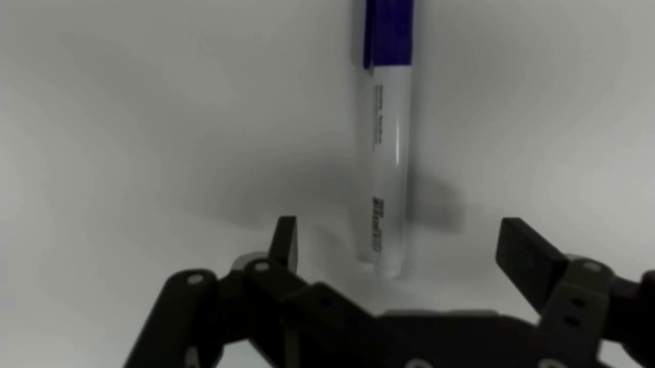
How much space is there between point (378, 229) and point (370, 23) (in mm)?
88

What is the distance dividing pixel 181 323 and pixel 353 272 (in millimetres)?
111

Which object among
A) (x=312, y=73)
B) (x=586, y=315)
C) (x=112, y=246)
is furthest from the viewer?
(x=112, y=246)

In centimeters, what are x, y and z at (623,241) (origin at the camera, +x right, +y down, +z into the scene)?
(14.6, 2.8, 18.8)

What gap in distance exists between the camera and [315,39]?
159 mm

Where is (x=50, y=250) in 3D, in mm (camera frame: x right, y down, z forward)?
(-137, 32, 184)

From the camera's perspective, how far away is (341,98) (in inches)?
6.54

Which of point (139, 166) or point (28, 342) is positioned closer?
point (139, 166)

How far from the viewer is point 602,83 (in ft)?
0.545

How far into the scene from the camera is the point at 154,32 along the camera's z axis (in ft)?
0.516

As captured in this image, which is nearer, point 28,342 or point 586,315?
point 586,315

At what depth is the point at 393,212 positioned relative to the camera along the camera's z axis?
0.168m

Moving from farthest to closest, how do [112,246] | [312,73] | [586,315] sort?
[112,246]
[312,73]
[586,315]

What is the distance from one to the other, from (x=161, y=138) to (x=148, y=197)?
2.9cm

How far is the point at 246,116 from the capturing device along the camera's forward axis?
0.550ft

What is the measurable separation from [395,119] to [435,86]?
2.7cm

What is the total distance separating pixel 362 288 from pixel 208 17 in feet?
0.474

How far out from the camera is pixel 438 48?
16.1 centimetres

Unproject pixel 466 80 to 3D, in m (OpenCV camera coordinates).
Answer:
(0.060, -0.046, 0.165)

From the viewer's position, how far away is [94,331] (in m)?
0.197

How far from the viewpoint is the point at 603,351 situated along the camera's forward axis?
0.667ft

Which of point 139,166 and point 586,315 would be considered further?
point 139,166

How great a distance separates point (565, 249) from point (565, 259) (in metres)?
0.077
